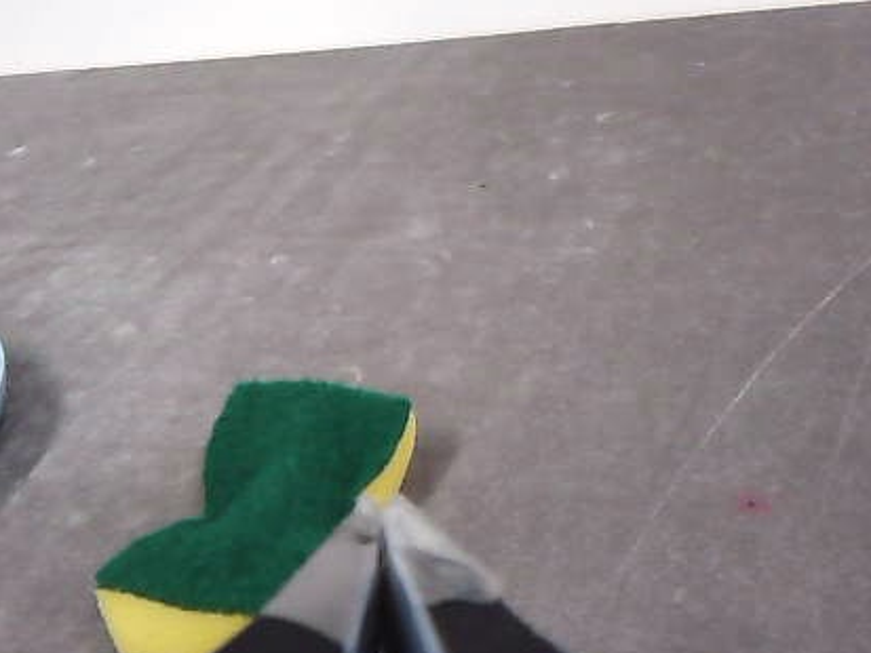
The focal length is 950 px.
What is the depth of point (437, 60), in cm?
73.8
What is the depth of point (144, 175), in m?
0.626
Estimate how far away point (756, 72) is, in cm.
60.5
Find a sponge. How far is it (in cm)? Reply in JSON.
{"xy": [298, 447], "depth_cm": 30.2}
